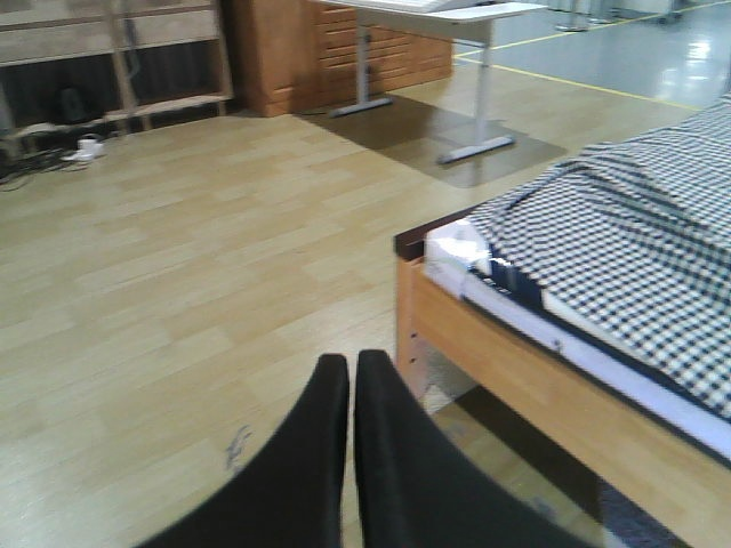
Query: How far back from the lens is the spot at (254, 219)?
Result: 228.7 cm.
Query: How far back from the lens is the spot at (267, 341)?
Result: 161.2 cm.
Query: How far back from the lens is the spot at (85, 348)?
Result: 160.7 cm.
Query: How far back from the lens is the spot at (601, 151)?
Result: 136.8 cm.
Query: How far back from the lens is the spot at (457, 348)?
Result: 111.2 cm.
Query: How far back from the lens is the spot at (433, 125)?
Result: 329.2 cm.
